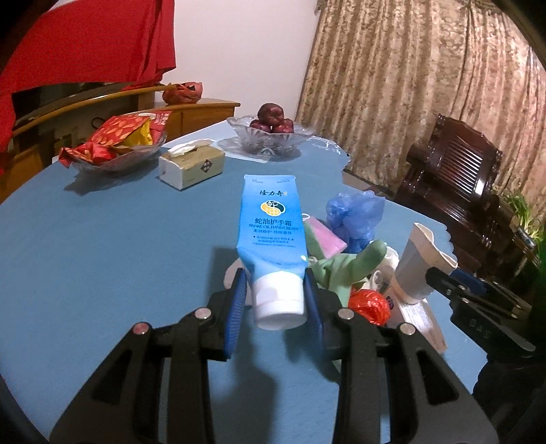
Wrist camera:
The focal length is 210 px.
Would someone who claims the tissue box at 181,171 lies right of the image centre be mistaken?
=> yes
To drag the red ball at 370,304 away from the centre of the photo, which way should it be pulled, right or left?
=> right
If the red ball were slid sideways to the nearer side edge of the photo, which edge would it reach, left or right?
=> right
